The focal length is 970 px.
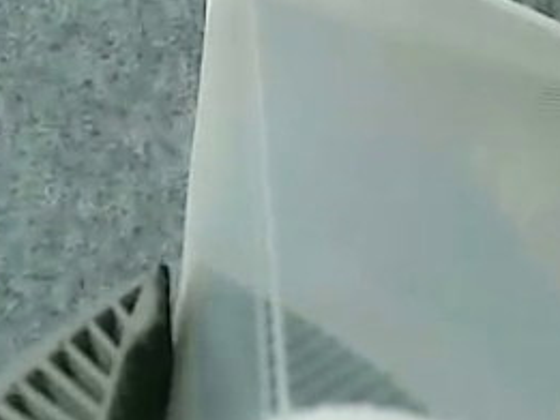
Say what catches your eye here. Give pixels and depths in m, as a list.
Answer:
- translucent white pouch [451, 211]: 0.242 m

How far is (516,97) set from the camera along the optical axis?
9.84 inches

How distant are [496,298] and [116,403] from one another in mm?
147

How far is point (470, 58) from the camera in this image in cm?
25.1

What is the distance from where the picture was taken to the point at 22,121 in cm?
25.2

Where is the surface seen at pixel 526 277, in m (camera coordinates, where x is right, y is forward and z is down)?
(0.061, 0.240, 0.017)

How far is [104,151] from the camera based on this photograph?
252 millimetres

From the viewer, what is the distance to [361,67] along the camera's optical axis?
24.8 cm

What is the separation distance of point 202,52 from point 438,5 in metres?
0.063

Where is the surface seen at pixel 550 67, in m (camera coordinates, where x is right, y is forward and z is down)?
(0.070, 0.252, -0.037)

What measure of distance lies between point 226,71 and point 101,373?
14.5cm

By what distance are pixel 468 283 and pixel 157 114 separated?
0.297 ft

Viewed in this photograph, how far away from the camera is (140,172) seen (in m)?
0.253

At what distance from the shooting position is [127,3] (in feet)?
0.827

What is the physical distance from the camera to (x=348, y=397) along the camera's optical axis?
107 mm
